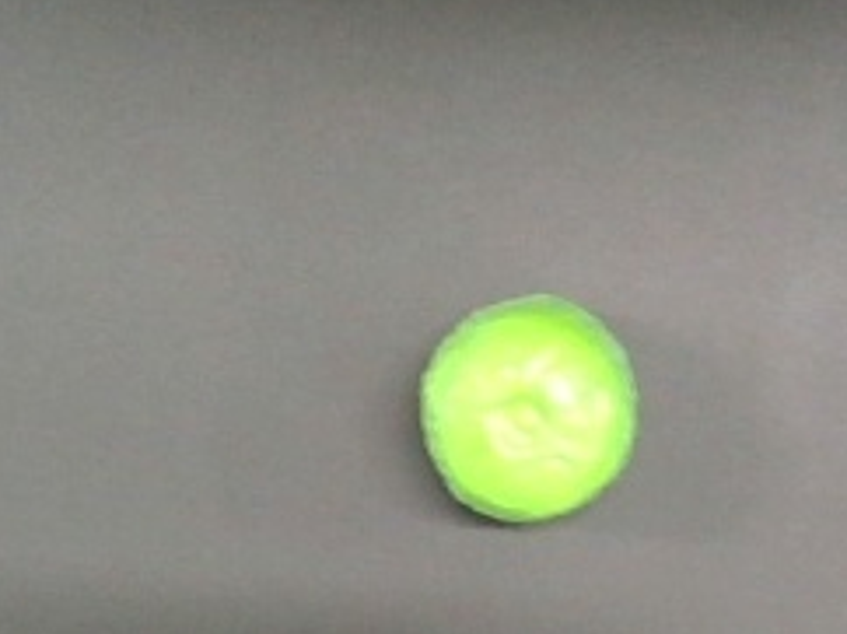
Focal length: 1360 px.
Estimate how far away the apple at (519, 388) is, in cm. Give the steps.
Physical span ≈ 7.1 cm
Endpoints: (480, 310), (580, 510)
Span in pixels = sqrt((580 - 480)^2 + (510 - 310)^2) = 224 px
Distance from the camera = focal length * physical span / span in pixels = 1360 * 7.1 / 224 = 43.1 cm
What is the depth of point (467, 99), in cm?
47.2
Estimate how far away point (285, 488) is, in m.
0.49
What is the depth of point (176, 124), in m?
0.47
